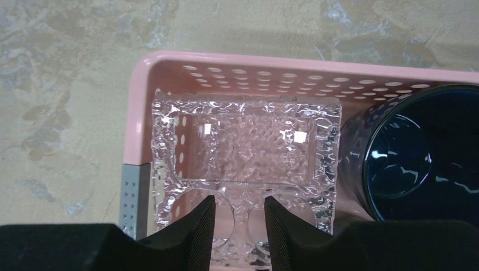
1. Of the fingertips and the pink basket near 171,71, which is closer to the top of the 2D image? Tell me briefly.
The pink basket near 171,71 is closer to the top edge than the fingertips.
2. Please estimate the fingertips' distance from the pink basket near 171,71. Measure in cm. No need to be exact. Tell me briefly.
Around 9 cm to the pink basket near 171,71.
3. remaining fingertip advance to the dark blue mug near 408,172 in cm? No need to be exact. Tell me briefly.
About 4 cm along the axis.
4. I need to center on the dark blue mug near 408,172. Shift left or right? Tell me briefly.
Right, no doubt.
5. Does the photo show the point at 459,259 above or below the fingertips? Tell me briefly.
In the photo, the point at 459,259 is below the fingertips.
